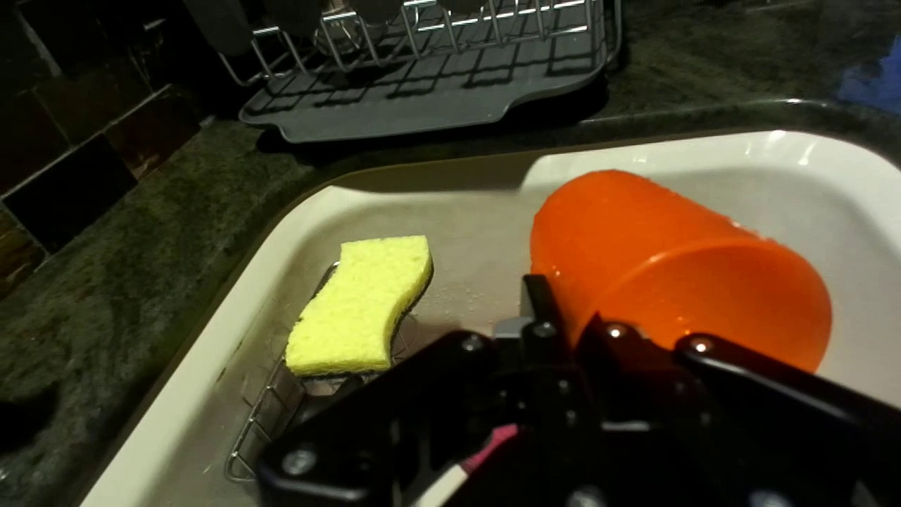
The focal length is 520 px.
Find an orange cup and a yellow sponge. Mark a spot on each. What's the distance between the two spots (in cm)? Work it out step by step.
Orange cup: at (626, 232), depth ≈ 15.0 cm
Yellow sponge: at (365, 303), depth ≈ 34.3 cm
Gap across the image ≈ 11.5 cm
Depth gap = 34.3 - 15.0 = 19.3 cm
Total distance = sqrt(gap across the image^2 + depth gap^2) = sqrt(11.5^2 + 19.3^2) = 22.5 cm
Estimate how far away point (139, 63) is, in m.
0.453
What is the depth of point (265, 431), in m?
0.321
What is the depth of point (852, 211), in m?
0.318
